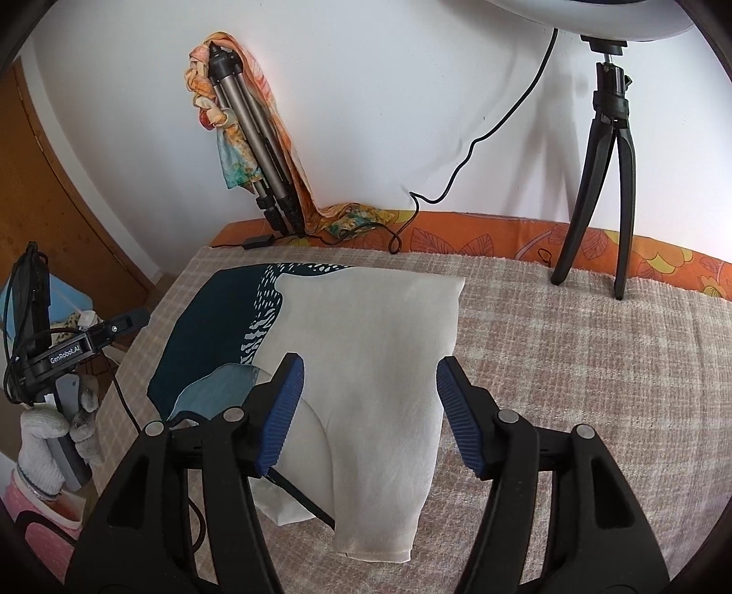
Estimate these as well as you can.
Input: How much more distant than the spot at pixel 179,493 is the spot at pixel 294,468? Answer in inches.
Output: 4.2 inches.
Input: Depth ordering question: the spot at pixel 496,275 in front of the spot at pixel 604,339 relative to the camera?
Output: No.
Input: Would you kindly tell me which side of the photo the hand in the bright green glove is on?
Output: Left, but the glove is grey.
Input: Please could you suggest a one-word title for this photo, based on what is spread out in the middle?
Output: Fabric
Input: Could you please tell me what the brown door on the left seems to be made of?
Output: It seems to be made of wood.
